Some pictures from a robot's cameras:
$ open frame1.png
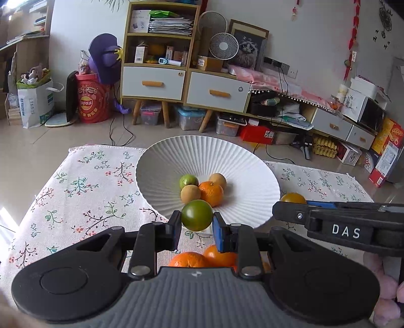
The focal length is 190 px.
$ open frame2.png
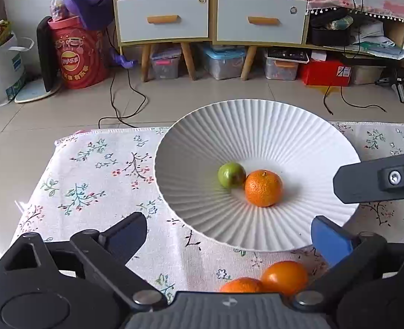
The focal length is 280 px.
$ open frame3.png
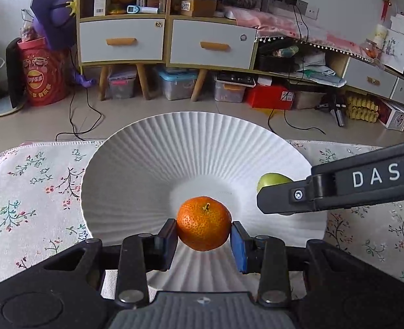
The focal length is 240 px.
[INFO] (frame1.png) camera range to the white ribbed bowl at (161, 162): 28.5 centimetres
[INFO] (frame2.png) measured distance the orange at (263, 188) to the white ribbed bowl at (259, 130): 10.1 centimetres
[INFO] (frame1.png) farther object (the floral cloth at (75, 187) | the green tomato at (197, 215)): the floral cloth
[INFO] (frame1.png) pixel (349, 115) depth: 117.8 centimetres
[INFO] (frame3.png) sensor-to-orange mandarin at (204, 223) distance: 13.8 centimetres
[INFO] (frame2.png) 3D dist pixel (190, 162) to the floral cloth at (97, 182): 11.3 centimetres
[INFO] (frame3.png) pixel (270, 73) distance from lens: 104.0 centimetres
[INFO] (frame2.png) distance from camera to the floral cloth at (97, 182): 30.2 centimetres
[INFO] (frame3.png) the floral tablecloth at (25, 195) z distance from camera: 20.5 centimetres
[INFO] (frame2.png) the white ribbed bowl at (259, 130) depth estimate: 32.2 centimetres
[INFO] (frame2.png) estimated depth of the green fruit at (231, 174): 25.9 centimetres
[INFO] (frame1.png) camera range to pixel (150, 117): 113.1 centimetres
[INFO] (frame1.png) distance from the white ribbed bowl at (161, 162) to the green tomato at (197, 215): 15.8 centimetres
